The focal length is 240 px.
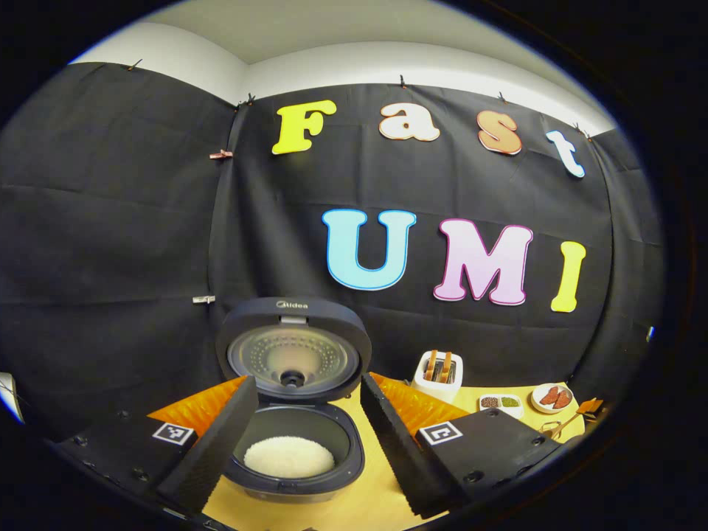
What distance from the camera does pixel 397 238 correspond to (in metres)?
0.800

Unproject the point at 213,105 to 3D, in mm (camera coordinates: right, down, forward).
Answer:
(-629, -920, 746)

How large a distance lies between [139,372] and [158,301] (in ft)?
1.078

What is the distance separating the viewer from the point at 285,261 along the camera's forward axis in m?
0.864

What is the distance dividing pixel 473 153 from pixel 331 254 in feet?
2.368

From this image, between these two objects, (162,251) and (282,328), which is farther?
(162,251)

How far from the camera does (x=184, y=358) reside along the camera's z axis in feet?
2.291

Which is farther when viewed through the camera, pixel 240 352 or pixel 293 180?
pixel 293 180

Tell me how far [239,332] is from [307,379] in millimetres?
160

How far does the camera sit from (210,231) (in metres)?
0.869

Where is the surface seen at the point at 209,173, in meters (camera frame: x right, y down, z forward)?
(-0.617, -0.476, 0.824)

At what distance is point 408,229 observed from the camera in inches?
31.15

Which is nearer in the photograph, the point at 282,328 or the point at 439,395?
the point at 282,328

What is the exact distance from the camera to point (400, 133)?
0.784 m

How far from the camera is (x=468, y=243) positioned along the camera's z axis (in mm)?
742

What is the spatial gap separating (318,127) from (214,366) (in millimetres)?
1286

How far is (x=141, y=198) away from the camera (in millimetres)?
529
